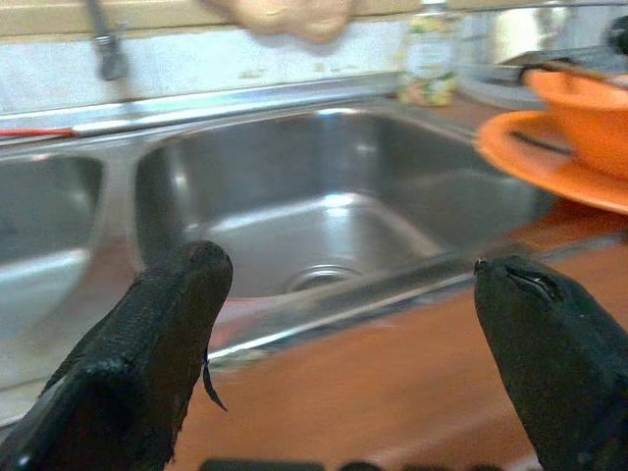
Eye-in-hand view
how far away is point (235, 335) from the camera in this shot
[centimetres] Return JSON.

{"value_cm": 18.1}

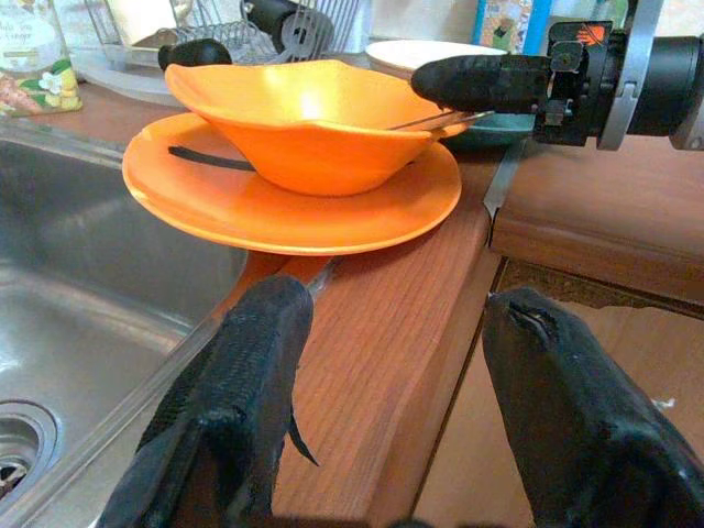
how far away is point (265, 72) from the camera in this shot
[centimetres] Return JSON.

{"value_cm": 34.0}

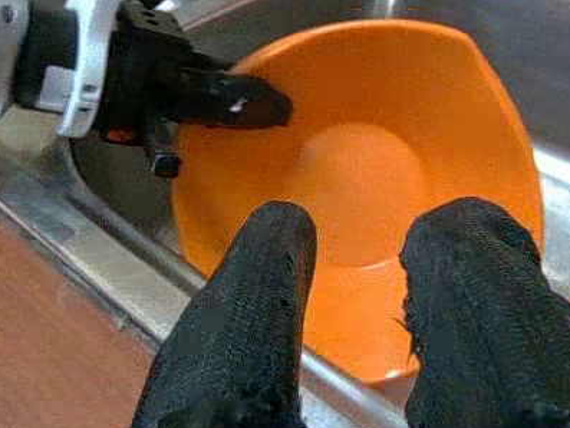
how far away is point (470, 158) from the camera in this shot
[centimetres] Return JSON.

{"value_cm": 32.6}

